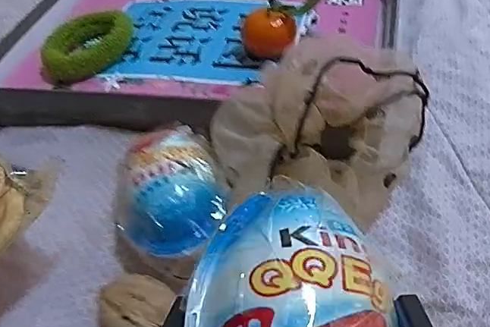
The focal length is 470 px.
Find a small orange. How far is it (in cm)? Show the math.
Location: (267, 32)
Endpoints: (261, 58), (274, 8)
Size in the image = sqrt((274 - 261)^2 + (58 - 8)^2) = 52 px
Physical size: about 3.5 cm
Depth = focal length * physical size / size in the image = 470 * 3.5 / 52 = 31.6 cm
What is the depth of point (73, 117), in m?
0.27
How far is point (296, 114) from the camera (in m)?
0.19
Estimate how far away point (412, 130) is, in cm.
22.0
